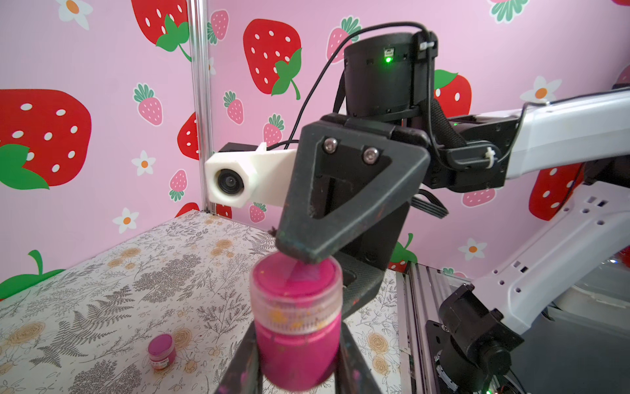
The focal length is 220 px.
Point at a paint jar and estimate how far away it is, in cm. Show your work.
Position in the image: (296, 292)
Edges: (254, 321), (341, 321)
Apparent size = 341 - 254 = 87 px
Real size ≈ 2.8 cm
Distance from the camera = focal length × real size / apparent size = 220 × 2.8 / 87 = 7.1 cm
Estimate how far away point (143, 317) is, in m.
0.40
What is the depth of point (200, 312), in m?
0.42
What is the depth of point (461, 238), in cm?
56.4
